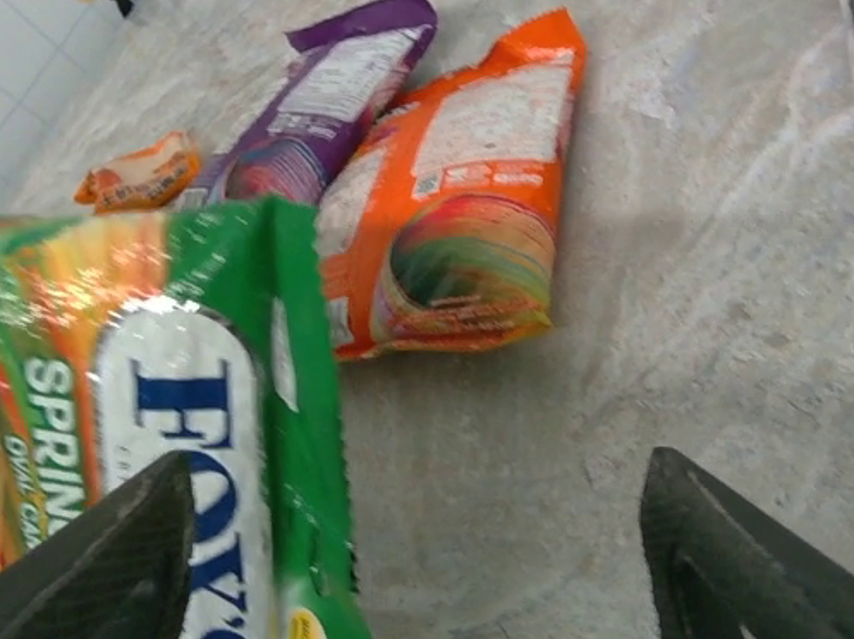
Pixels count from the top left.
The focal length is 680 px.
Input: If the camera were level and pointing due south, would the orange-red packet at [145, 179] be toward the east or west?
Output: East.
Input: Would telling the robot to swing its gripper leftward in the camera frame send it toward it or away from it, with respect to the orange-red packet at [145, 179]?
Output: Toward it.
